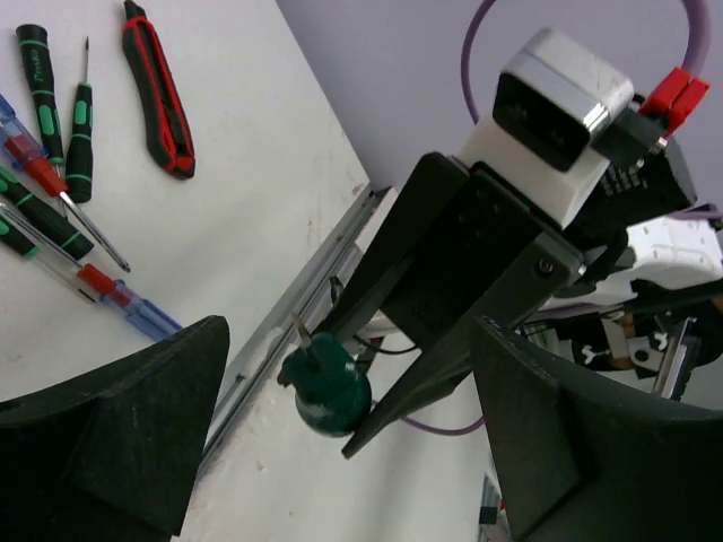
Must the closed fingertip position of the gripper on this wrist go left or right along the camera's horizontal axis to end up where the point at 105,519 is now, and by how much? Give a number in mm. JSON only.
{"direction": "left", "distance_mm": 42}

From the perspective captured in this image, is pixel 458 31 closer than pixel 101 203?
No

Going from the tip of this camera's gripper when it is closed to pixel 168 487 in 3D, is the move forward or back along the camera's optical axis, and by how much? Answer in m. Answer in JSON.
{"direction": "back", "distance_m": 0.044}

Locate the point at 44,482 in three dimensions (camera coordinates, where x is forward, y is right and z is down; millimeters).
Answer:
(65, -48, 31)

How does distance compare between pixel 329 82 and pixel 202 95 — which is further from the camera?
pixel 329 82

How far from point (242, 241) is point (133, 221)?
114 millimetres

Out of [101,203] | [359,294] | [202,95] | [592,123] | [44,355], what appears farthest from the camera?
[202,95]

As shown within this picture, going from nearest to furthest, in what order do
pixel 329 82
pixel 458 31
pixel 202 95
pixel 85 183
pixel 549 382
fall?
pixel 549 382 < pixel 85 183 < pixel 202 95 < pixel 458 31 < pixel 329 82

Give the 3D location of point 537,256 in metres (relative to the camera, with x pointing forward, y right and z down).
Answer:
(0.177, 0.070, -0.008)

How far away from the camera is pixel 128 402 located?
88 millimetres

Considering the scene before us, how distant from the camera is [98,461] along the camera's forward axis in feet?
0.256

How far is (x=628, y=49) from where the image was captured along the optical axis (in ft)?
1.796

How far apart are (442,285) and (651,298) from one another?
36.8 centimetres

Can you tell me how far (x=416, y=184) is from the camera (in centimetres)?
19.5

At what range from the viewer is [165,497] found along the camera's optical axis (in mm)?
104

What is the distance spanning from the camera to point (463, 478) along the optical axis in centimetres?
74.1

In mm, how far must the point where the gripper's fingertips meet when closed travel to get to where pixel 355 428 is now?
63

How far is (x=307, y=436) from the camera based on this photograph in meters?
0.445

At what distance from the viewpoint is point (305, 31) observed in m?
0.654

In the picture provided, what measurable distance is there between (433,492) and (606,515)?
638 mm

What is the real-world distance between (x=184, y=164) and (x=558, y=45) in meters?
0.322

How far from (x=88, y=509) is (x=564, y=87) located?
0.177 meters

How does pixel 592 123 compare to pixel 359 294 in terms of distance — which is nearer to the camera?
pixel 592 123

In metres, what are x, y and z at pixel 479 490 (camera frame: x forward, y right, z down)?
(0.789, 0.207, 0.385)

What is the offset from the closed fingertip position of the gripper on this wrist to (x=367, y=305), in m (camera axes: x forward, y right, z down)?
(0.054, 0.007, -0.003)

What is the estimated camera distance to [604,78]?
151 millimetres

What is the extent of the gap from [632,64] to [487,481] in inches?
28.46
